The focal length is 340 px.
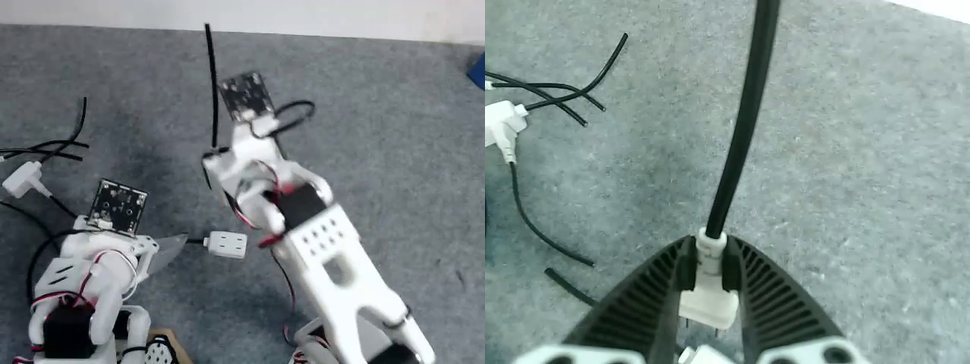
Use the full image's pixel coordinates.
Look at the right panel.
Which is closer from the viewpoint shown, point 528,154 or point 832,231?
point 832,231

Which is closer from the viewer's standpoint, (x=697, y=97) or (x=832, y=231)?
(x=832, y=231)

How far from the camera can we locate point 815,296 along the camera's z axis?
0.25 metres

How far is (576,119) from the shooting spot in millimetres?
333

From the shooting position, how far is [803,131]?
1.002 ft

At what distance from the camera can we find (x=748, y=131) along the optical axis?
104 millimetres

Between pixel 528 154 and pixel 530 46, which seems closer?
pixel 528 154

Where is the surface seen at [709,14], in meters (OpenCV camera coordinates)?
(-0.030, -0.184, 0.375)

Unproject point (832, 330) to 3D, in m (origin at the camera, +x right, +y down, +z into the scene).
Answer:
(0.023, 0.035, 0.082)

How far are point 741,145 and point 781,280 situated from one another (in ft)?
0.14

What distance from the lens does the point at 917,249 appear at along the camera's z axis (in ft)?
0.84

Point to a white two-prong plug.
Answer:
[709, 298]

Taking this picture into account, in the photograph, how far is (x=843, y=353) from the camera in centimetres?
7.5

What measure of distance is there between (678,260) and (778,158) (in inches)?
7.81

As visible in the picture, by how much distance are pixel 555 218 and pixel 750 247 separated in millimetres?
238

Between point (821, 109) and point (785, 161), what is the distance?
6.3 cm

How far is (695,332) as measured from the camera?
24.9cm

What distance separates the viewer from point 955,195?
0.27 meters
